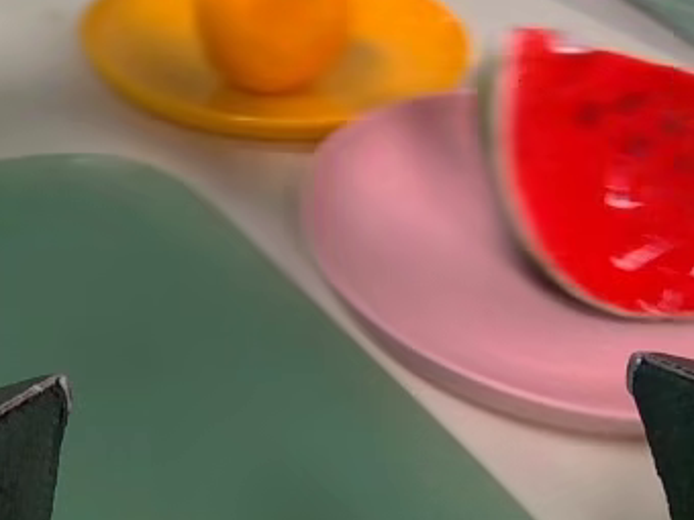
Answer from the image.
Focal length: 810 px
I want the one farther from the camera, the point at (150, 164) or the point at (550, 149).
The point at (150, 164)

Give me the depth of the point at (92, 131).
368mm

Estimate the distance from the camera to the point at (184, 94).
398mm

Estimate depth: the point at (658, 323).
298mm

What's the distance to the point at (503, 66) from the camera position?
283mm

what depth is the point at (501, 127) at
282mm

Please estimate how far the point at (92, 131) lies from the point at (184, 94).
52mm

